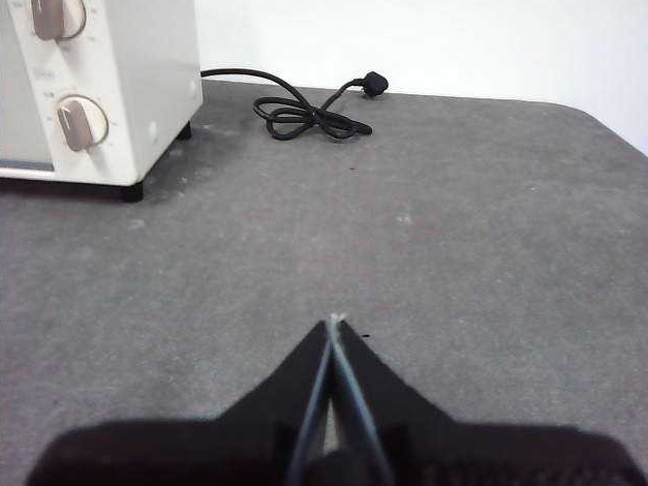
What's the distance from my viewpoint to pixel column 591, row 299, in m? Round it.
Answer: roughly 0.33 metres
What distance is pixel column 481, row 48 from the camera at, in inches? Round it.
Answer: roughly 26 inches
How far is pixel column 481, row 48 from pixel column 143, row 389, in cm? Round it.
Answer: roughly 63 centimetres
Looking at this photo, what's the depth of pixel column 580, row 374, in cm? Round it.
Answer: roughly 27 centimetres
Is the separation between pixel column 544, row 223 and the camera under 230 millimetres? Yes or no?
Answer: no
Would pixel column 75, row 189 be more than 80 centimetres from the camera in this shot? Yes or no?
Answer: no
